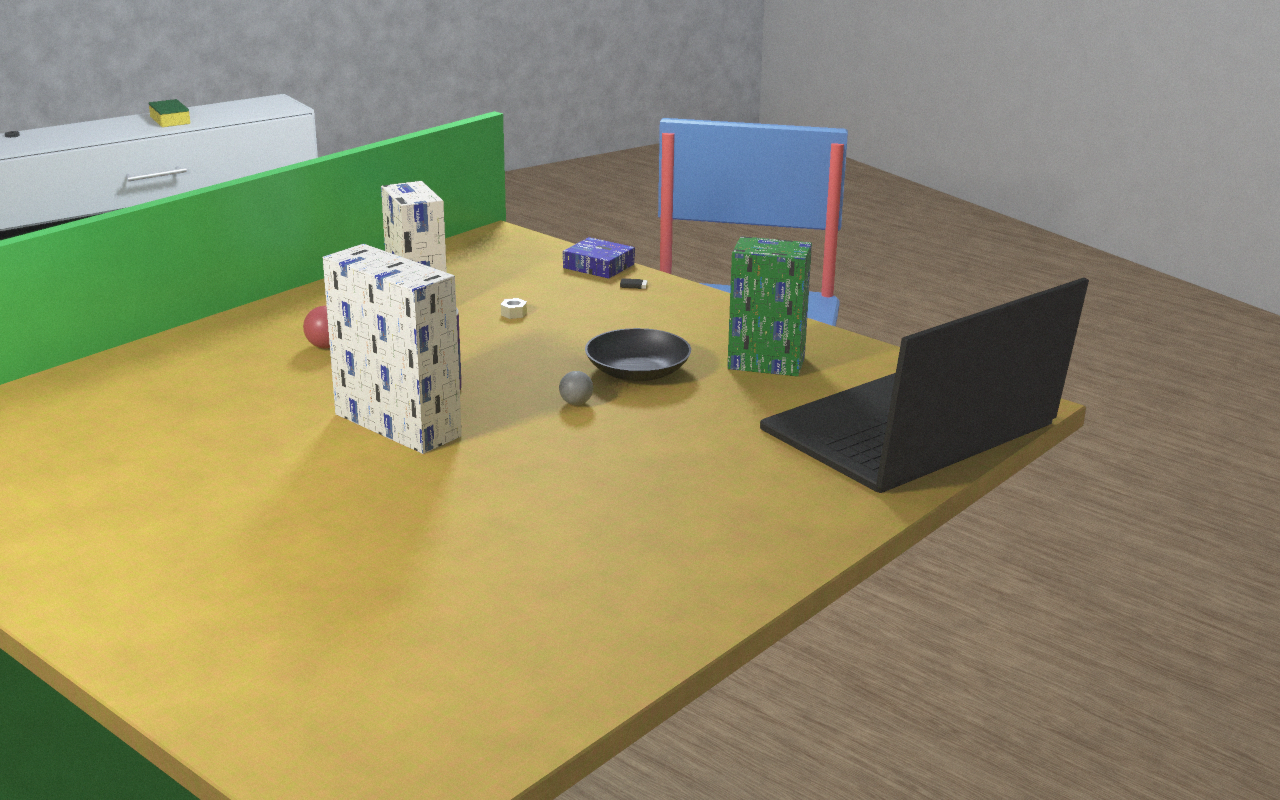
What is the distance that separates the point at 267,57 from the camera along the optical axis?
5278mm

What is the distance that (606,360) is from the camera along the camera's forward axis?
2.026 meters

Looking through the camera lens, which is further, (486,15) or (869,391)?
(486,15)

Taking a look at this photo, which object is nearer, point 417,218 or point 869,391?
point 869,391

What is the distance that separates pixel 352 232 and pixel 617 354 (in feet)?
1.708

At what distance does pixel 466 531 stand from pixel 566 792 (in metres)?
1.196

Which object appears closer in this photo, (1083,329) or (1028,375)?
(1028,375)

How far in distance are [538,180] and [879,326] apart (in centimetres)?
178.1

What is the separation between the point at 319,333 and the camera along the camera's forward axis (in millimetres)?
2034

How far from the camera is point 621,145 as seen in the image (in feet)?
20.525

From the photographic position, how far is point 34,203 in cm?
341.6

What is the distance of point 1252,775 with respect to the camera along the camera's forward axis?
2.765 metres

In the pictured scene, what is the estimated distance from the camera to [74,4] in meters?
4.858

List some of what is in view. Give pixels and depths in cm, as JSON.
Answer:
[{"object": "nut", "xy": [513, 308], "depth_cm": 216.2}, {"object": "laptop", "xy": [946, 393], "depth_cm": 171.2}]

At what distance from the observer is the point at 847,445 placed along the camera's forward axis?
1800 millimetres

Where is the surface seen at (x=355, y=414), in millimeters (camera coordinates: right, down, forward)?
(-341, 17, 1859)

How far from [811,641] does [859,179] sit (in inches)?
124.10

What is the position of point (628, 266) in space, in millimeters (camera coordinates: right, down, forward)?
(-17, -202, 2354)
